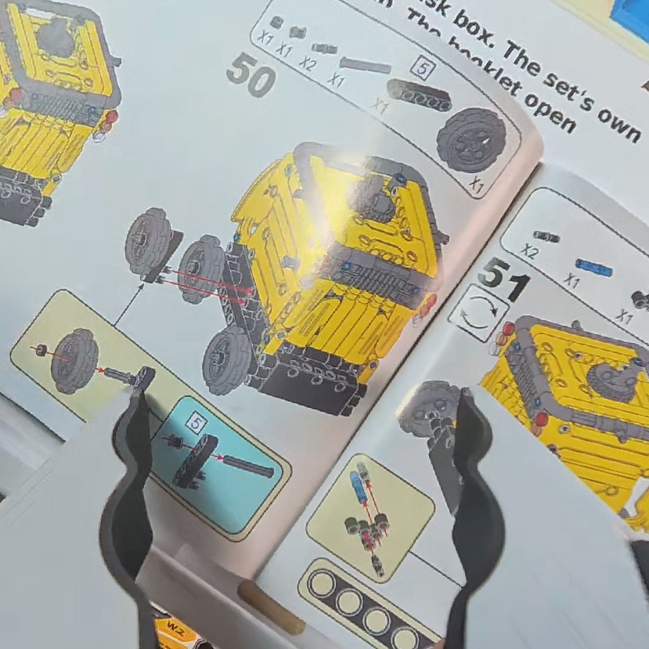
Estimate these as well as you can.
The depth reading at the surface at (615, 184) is 6.5 inches.
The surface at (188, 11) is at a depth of 6.7 inches.
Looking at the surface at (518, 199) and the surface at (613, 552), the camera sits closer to the surface at (613, 552).
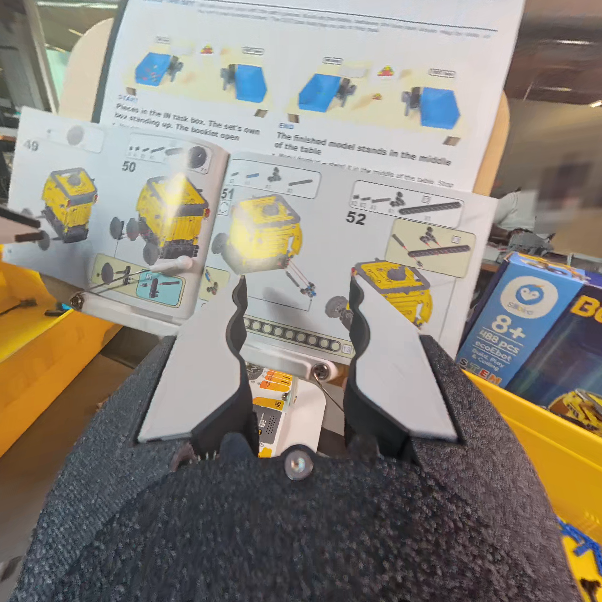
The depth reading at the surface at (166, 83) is 7.6 inches.
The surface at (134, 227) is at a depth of 7.0 inches.
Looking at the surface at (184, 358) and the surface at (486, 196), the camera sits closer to the surface at (184, 358).
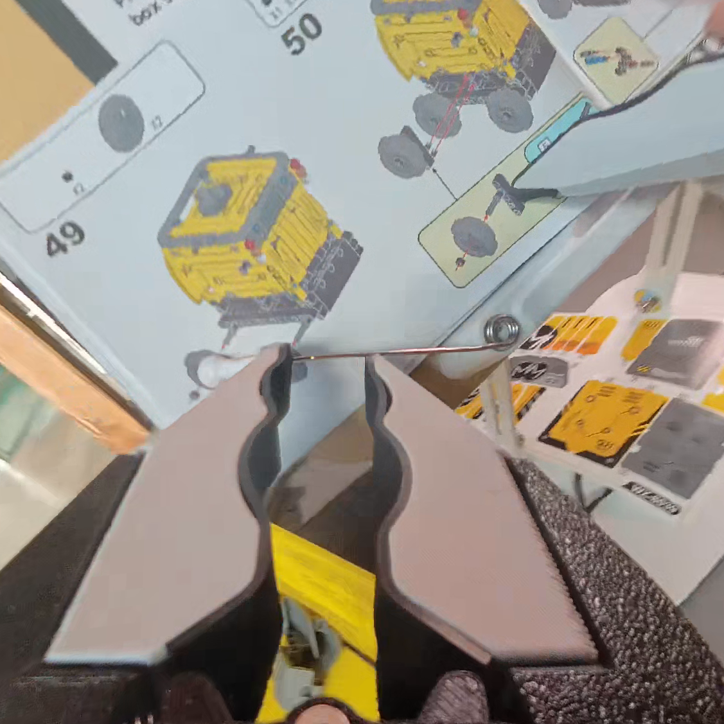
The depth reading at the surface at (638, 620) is 2.6 inches.
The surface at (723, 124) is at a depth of 5.1 inches.
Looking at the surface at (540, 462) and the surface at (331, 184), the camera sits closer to the surface at (331, 184).
